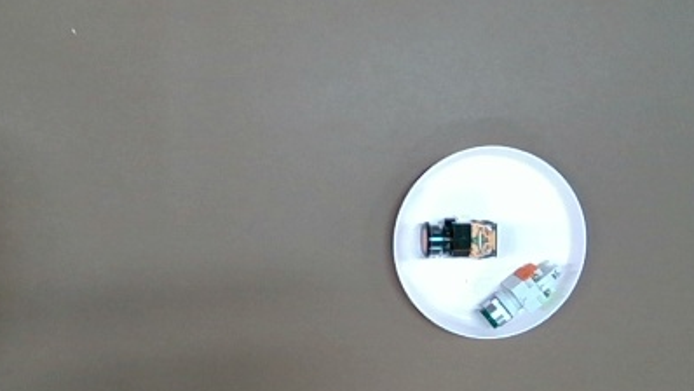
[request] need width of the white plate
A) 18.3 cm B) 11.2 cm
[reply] A)
